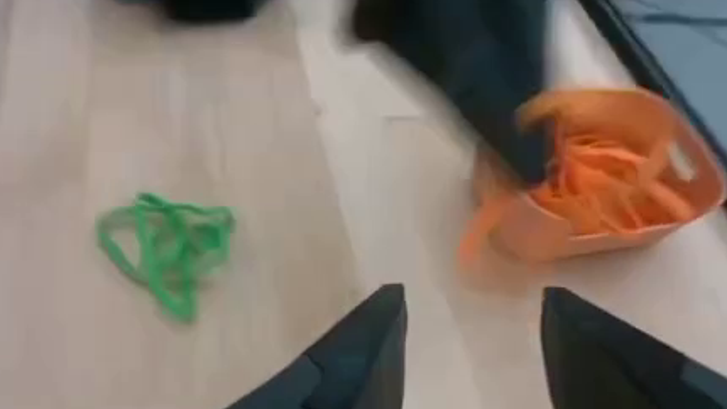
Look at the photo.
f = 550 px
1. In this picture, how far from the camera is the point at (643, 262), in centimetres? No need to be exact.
36 cm
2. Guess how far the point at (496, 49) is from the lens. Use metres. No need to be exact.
0.15 m
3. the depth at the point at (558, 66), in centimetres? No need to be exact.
47 cm
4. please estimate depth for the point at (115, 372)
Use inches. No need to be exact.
10 in
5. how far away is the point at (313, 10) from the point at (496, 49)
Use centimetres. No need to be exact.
34 cm
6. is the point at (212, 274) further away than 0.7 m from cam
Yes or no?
no
